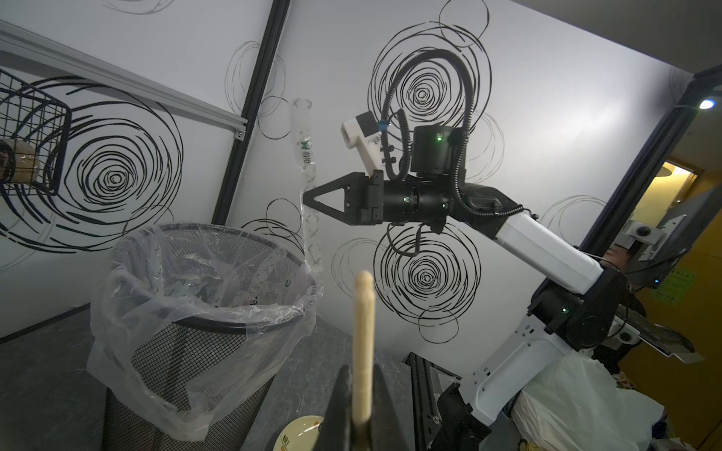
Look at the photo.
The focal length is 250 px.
the point at (x=591, y=212) depth value = 67.8 cm
distance from the point at (x=140, y=179) to the point at (x=431, y=140) = 60.3 cm
d_depth(the point at (x=140, y=179), the point at (x=431, y=140)) = 21.0 cm
depth excess of the point at (x=303, y=79) over the point at (x=72, y=403) = 37.2 cm
the point at (x=72, y=403) → the point at (x=591, y=212) length = 112.0 cm
est. distance the point at (x=412, y=360) to the point at (x=303, y=79) = 85.2 cm
distance from camera to the point at (x=412, y=360) = 77.6 cm
the point at (x=116, y=193) depth (from camera) = 50.7 cm
